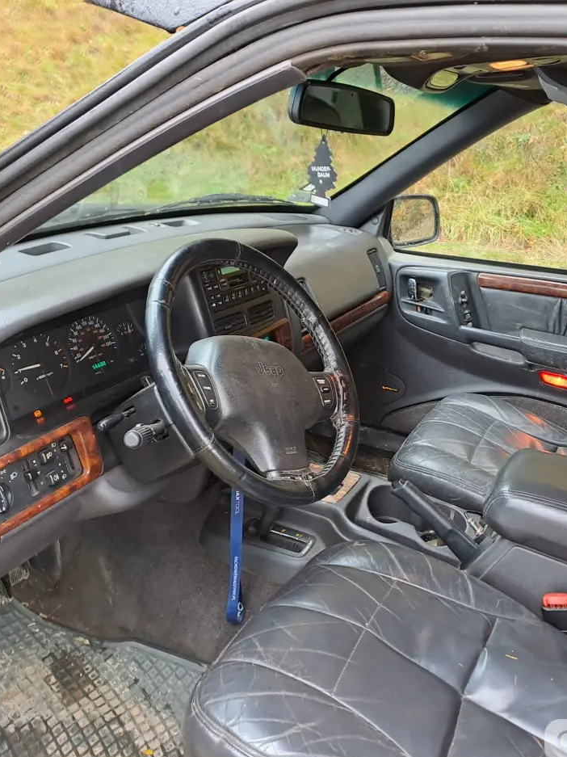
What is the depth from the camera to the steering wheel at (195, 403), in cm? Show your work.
Edges: (187, 244), (314, 501)
Physical size parallel to the image plane ≈ 40.3 cm
Size in pixels = √((314 − 187)² + (501 − 244)²) = 287 px
Focal length ≈ 750 px
Depth = focal length × physical size ÷ size in pixels = 750 × 40.3 ÷ 287 = 105.3 cm
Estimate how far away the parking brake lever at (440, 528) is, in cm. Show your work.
Edges: (399, 480), (473, 558)
Physical size parallel to the image plane ≈ 20.6 cm
Size in pixels = √((473 − 399)² + (558 − 480)²) = 108 px
Depth = focal length × physical size ÷ size in pixels = 750 × 20.6 ÷ 108 = 143.1 cm
